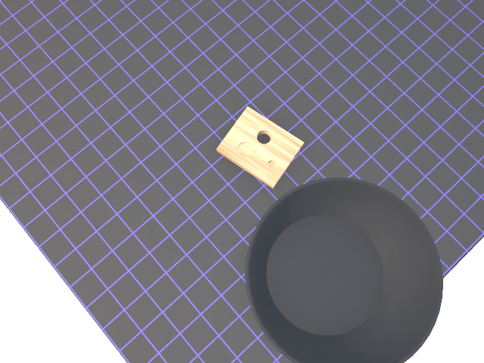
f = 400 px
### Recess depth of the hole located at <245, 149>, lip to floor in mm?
4 millimeters

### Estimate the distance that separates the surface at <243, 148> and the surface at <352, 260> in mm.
208 millimeters

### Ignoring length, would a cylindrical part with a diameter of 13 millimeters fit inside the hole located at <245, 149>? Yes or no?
Yes

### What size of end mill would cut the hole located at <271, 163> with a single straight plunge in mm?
10 millimeters

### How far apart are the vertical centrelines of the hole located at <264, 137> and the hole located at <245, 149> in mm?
31 millimeters

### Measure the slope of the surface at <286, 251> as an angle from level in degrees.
0 deg

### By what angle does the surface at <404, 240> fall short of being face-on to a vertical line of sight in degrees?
78 deg

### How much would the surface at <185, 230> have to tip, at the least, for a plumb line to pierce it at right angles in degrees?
0 deg

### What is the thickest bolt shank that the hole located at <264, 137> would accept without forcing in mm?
20 millimeters

